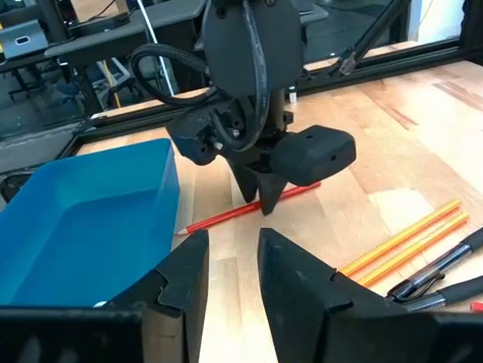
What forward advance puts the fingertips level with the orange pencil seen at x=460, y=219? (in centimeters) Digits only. 15.6
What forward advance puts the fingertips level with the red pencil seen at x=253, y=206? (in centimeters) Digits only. 23.6
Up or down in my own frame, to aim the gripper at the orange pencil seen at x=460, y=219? down
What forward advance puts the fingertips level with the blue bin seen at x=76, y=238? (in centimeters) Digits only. 25.3
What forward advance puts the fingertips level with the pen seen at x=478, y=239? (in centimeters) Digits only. 12.9
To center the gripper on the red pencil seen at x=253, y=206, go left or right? right
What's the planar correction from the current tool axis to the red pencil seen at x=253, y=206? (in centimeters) right 4.2, down 8.9
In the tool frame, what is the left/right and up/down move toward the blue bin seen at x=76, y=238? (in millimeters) left 166, down 138
